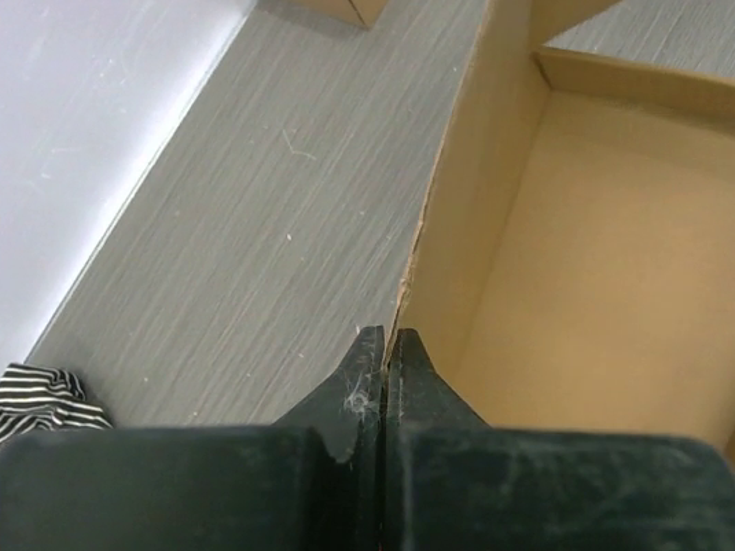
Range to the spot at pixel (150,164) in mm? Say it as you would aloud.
six hundred eight millimetres
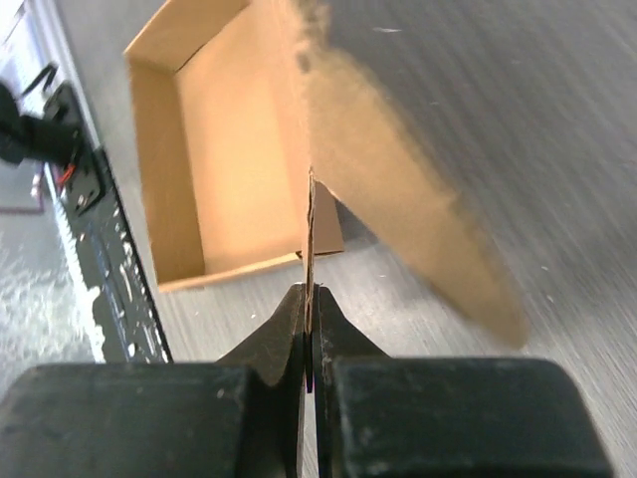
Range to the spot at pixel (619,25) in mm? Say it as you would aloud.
two hundred fifty-nine millimetres
